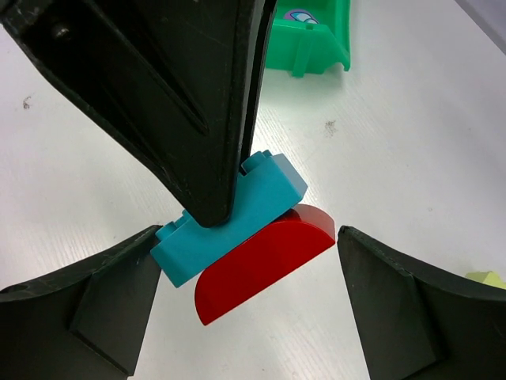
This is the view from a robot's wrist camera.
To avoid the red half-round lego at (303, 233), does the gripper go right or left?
left
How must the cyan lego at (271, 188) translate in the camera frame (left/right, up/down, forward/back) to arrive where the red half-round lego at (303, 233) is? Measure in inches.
right 0.4 inches, down 0.6 inches and forward 0.0 inches
